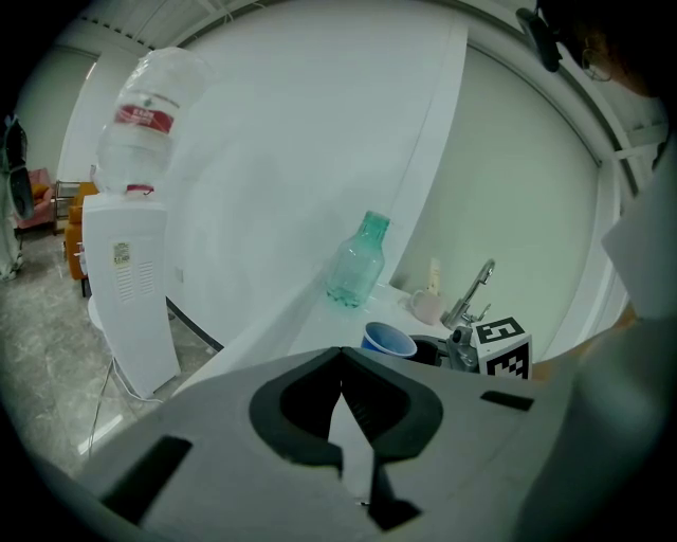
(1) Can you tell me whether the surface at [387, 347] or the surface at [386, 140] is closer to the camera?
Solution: the surface at [387, 347]
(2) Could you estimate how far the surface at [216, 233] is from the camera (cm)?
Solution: about 63.8 centimetres
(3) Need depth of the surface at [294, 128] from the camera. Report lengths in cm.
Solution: about 48.2 centimetres
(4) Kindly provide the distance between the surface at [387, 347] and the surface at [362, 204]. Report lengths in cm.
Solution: about 43.8 centimetres
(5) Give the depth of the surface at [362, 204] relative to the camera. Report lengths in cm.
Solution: about 50.1 centimetres
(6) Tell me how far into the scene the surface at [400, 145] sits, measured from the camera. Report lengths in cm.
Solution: about 43.2 centimetres
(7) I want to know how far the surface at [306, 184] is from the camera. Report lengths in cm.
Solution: about 52.1 centimetres
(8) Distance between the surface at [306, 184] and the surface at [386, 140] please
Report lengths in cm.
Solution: about 31.7 centimetres
